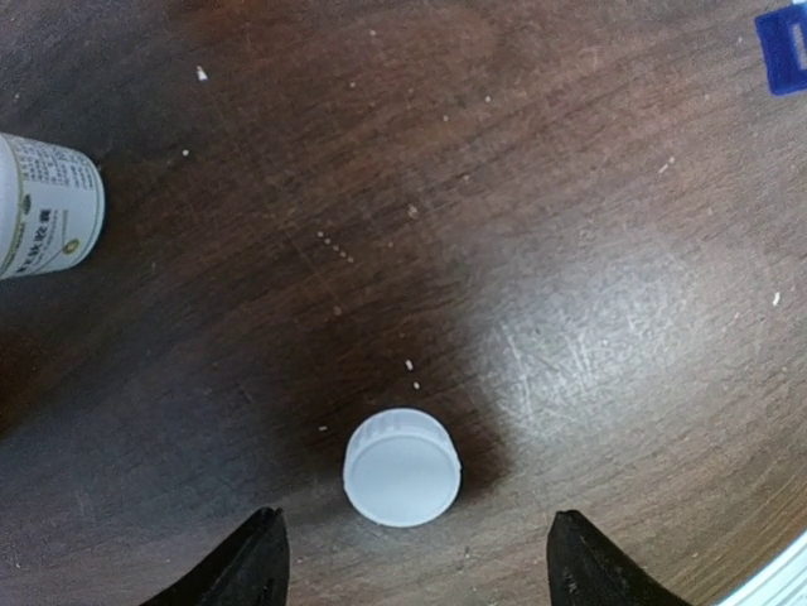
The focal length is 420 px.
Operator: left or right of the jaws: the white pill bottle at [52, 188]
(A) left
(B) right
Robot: (A) left
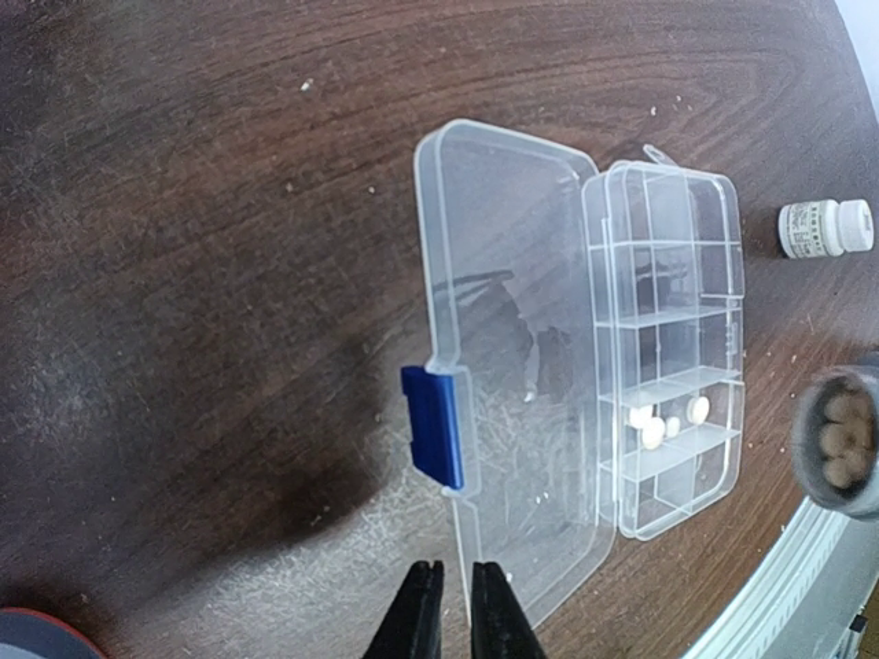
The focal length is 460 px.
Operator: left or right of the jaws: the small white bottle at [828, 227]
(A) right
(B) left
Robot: (A) right
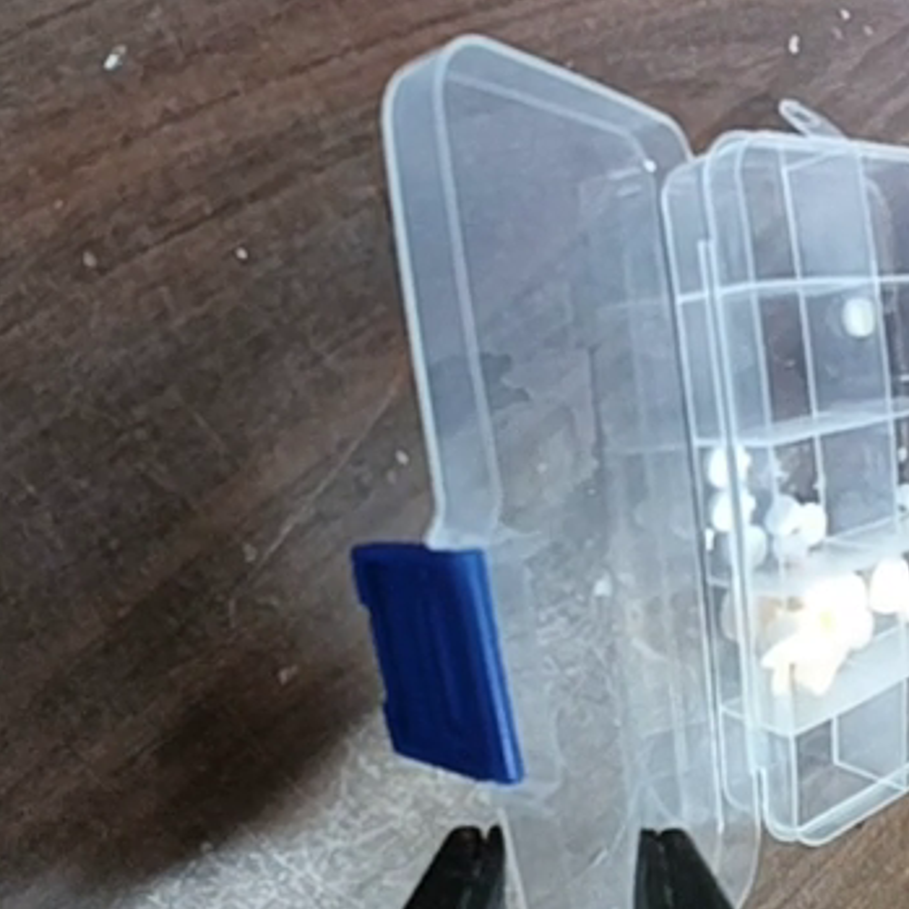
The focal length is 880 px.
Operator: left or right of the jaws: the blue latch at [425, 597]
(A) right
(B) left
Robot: (B) left
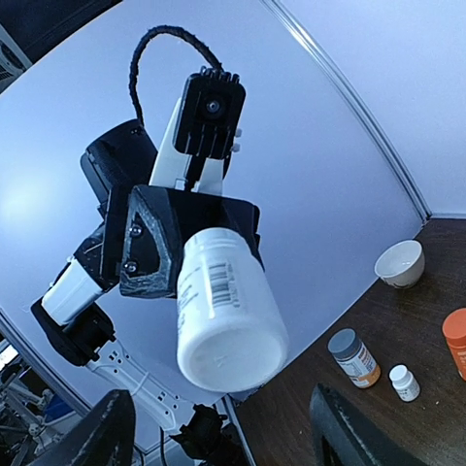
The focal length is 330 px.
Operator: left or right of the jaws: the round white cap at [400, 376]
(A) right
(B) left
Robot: (A) right
